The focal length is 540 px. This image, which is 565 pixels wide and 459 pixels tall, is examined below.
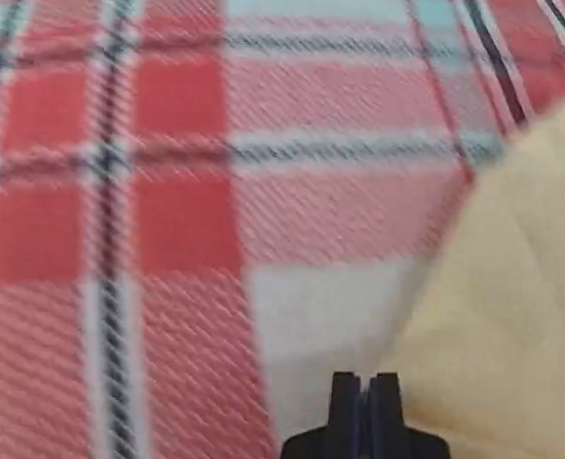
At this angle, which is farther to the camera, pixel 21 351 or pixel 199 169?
pixel 199 169

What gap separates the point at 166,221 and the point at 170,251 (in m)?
0.010

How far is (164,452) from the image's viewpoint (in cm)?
13.3

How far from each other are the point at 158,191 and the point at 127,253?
0.074 ft

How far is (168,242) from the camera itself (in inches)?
6.31

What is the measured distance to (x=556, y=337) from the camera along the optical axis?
0.146m

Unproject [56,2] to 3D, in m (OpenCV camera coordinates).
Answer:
(-0.100, -0.098, 0.204)

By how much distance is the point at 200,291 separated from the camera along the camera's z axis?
155mm

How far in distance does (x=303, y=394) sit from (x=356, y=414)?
45 mm

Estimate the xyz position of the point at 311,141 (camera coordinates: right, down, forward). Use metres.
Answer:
(0.009, -0.030, 0.180)

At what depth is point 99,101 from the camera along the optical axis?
181 millimetres

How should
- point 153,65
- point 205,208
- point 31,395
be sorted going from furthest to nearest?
point 153,65 → point 205,208 → point 31,395

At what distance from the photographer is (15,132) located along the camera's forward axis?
174mm

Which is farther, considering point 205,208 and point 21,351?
point 205,208

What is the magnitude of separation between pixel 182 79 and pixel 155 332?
0.091m

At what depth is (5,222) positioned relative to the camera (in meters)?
0.159

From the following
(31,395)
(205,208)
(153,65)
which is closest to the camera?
(31,395)

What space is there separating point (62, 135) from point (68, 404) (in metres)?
0.090

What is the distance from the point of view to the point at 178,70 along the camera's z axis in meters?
0.189

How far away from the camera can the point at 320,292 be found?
0.515 feet

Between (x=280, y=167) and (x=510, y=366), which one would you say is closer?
(x=510, y=366)

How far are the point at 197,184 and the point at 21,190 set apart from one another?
6.1 cm

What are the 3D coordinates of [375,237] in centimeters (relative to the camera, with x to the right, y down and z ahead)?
(2.9, 0.2, 16.6)
